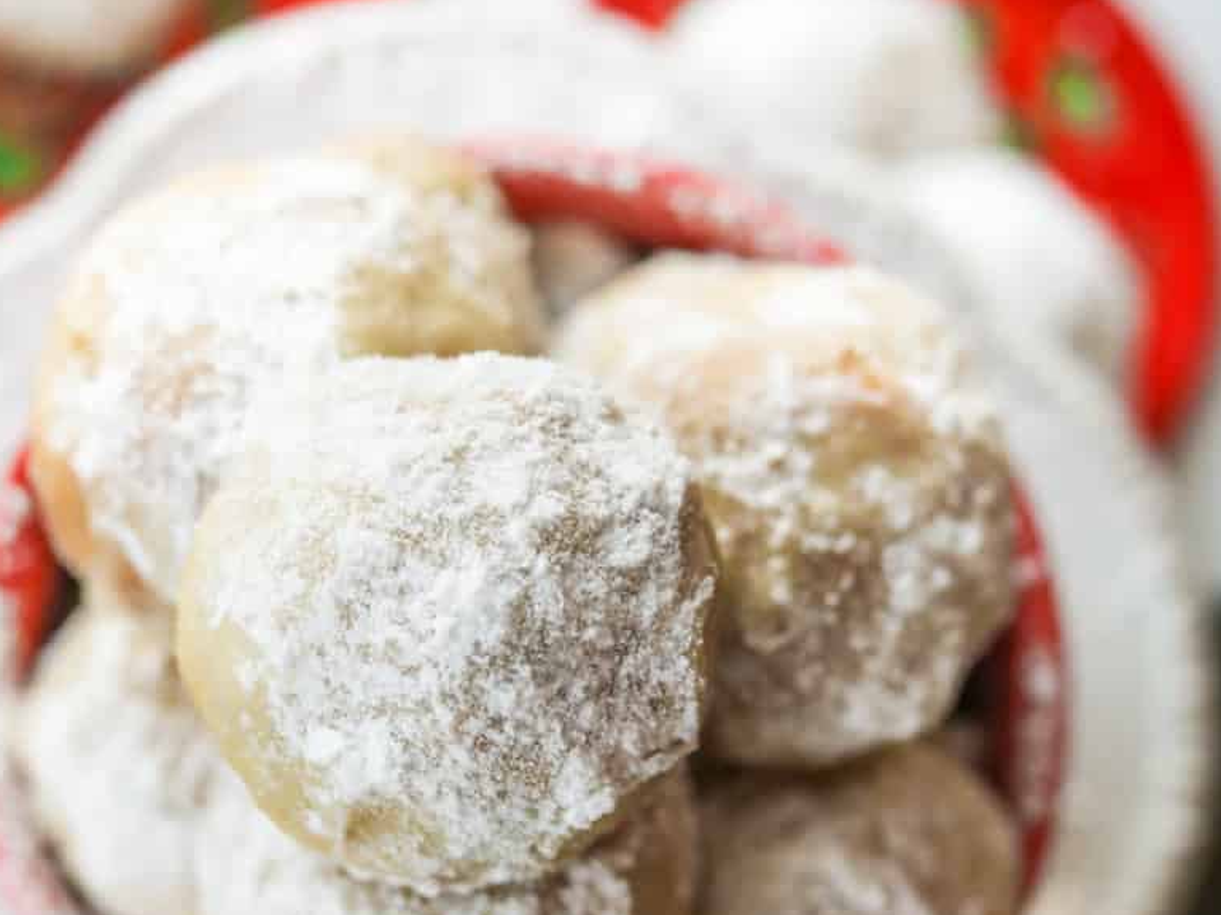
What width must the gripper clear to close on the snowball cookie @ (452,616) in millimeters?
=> 42
